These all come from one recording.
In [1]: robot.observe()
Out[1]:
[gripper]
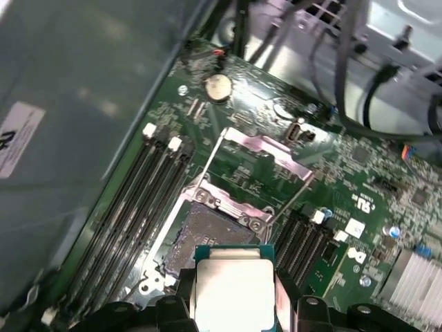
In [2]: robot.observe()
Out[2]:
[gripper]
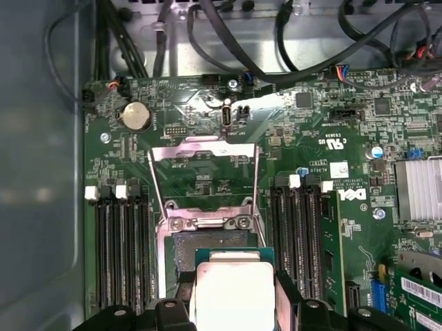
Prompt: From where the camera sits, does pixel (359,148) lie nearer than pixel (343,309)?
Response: no

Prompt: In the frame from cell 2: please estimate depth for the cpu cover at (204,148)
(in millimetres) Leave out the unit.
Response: 150

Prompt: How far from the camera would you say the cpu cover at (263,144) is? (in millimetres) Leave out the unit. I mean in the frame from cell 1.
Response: 212

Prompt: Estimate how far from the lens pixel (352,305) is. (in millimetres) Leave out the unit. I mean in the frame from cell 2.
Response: 180

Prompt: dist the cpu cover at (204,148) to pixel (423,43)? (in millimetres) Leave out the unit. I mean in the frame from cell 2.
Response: 181

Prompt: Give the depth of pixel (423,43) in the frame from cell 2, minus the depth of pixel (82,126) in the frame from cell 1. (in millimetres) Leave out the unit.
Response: 57

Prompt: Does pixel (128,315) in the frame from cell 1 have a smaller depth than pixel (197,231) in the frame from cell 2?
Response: yes

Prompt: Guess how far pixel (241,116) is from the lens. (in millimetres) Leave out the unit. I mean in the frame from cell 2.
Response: 195

